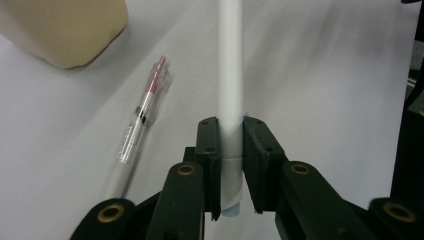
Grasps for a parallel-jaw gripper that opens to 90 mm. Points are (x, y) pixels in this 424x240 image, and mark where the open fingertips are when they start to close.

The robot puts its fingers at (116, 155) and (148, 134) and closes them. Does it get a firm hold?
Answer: No

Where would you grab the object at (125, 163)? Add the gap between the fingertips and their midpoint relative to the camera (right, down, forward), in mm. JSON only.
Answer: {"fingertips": [[122, 114], [164, 123]], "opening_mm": 34, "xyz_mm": [-54, -1, 170]}

